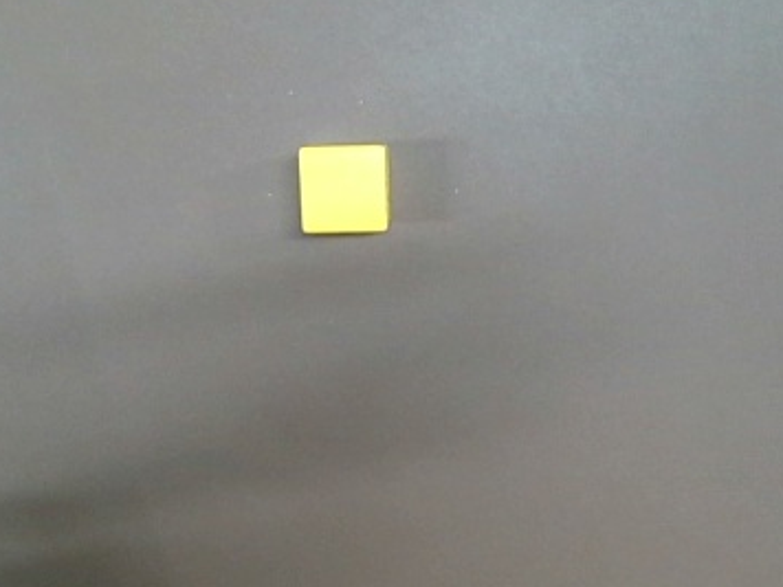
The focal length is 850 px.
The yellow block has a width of 52 mm.
